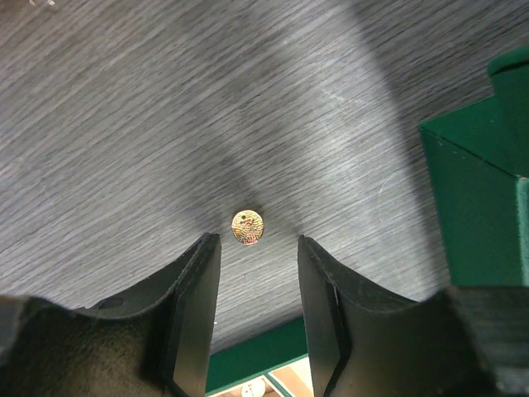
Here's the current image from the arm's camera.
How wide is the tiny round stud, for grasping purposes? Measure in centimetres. 1.4 cm.
